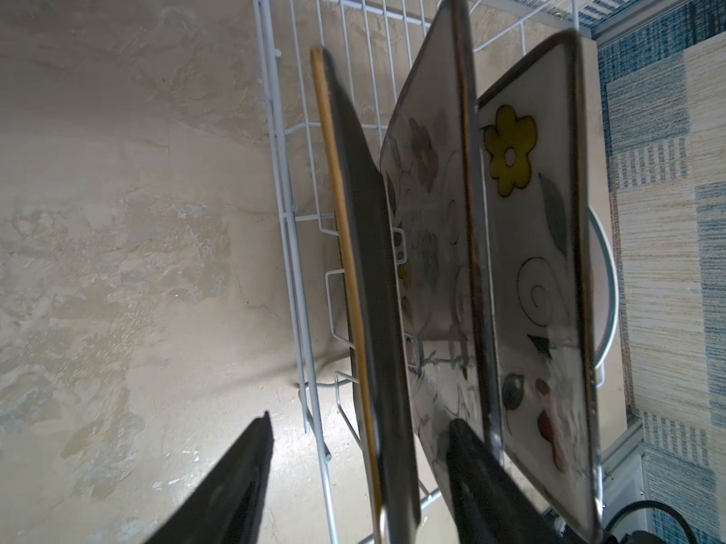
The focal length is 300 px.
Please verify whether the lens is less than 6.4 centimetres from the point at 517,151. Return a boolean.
False
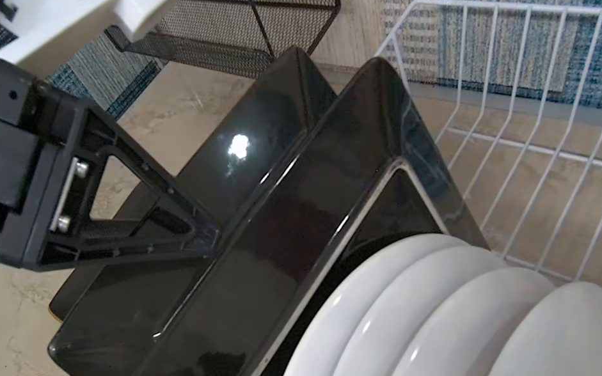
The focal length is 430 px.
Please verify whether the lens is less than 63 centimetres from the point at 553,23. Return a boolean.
True
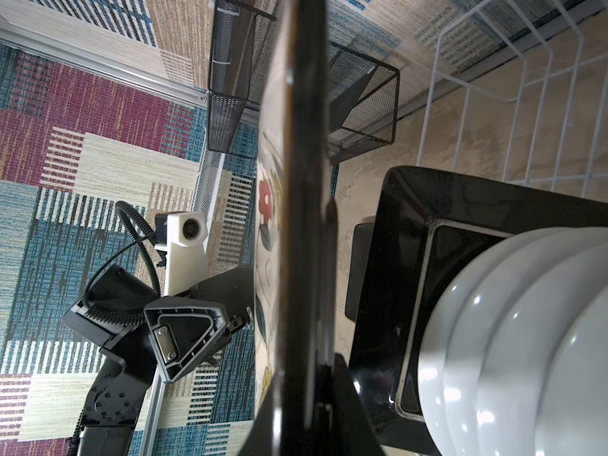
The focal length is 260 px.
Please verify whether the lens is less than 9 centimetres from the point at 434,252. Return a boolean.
False
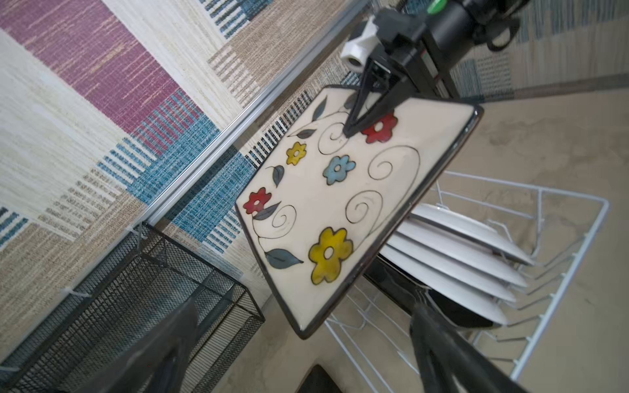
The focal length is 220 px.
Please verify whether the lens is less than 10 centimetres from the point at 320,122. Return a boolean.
False
